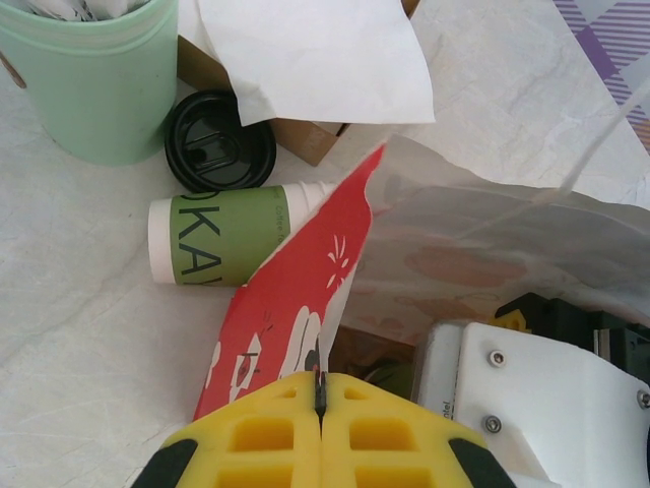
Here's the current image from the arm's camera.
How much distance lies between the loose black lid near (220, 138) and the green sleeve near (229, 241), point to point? 113mm
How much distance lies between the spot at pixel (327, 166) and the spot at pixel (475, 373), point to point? 294mm
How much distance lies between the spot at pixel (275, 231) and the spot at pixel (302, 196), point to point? 33mm
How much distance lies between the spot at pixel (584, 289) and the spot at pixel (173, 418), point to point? 280mm
